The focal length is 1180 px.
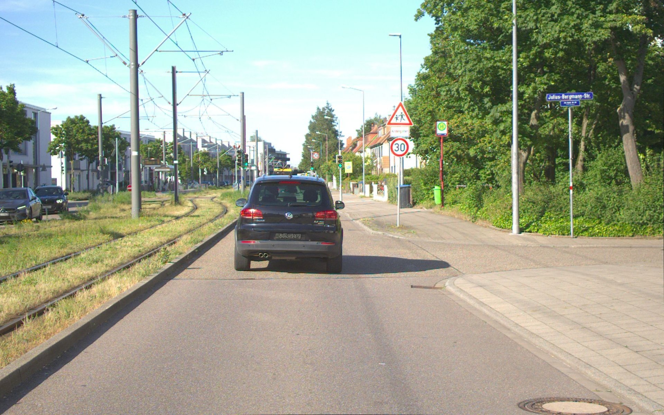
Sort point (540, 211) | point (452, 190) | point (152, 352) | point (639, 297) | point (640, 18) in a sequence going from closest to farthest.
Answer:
1. point (152, 352)
2. point (639, 297)
3. point (640, 18)
4. point (540, 211)
5. point (452, 190)

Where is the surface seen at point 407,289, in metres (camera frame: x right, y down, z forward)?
(1.17, 1.28, 17.81)

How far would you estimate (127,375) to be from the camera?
31.1ft

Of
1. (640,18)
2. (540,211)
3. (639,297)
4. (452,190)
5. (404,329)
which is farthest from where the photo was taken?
(452,190)

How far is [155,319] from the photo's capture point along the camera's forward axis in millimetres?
13176

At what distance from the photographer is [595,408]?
8.47m

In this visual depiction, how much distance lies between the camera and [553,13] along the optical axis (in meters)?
30.6

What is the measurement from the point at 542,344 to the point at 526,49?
21031 millimetres

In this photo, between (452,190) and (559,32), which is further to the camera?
(452,190)

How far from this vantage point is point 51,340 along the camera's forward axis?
11.3m

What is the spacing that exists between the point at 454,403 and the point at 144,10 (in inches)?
1316

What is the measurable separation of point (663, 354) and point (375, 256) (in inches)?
572

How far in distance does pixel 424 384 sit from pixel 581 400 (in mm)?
1224

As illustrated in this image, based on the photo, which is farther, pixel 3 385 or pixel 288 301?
pixel 288 301

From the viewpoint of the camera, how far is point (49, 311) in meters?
13.8

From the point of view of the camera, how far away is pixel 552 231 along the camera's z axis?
104 feet

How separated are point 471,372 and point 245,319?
413 cm

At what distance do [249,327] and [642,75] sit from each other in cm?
2634

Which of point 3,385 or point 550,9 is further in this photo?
point 550,9

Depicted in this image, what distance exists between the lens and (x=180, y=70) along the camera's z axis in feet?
199

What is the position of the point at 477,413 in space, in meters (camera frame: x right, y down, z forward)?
(1.02, 1.44, 8.17)

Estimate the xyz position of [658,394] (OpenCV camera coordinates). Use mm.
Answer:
(2437, 1402, 8770)

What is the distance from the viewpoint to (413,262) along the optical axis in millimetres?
23316
